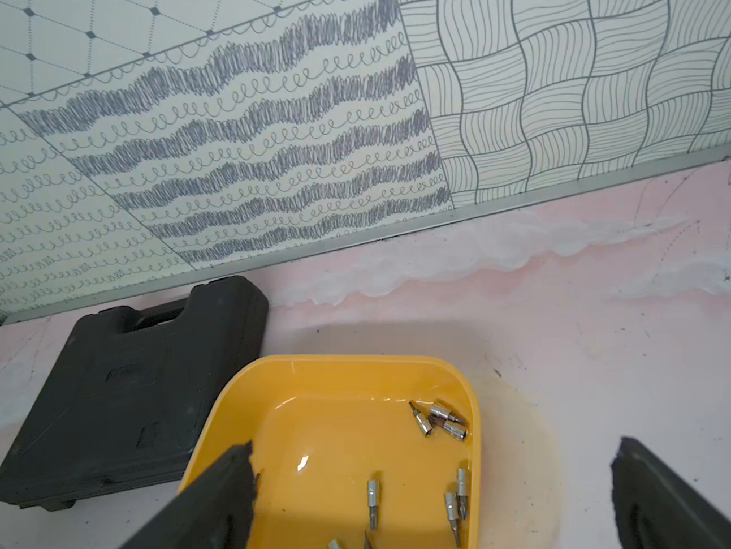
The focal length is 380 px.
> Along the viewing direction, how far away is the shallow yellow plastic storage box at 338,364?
I'd estimate 35.9cm.
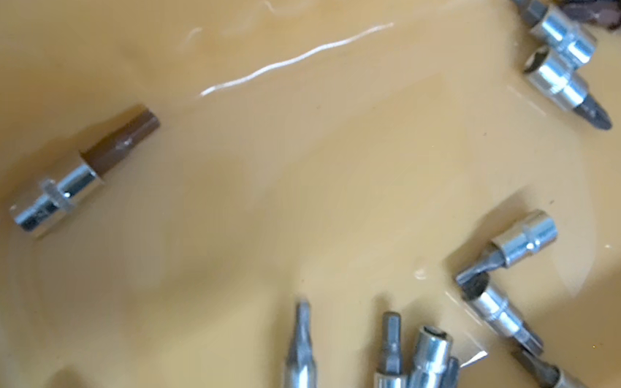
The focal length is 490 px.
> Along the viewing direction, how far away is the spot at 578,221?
I'd estimate 15.4cm.
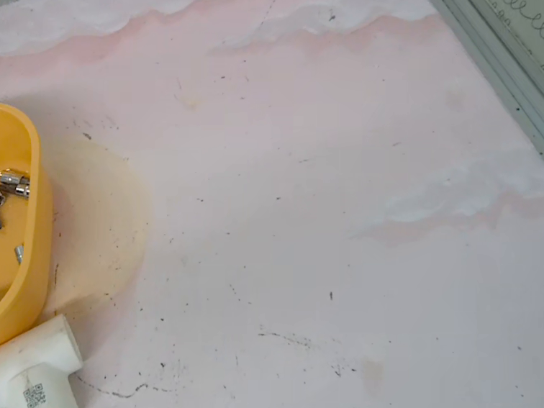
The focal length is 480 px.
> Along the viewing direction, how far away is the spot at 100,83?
I'd estimate 40.4cm.
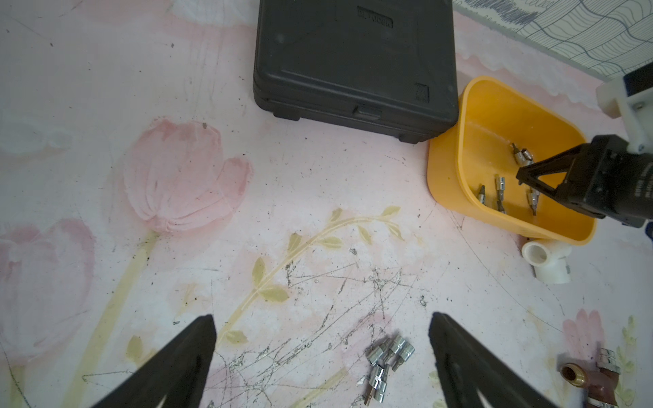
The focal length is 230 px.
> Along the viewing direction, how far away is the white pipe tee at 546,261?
I'd estimate 31.7cm.
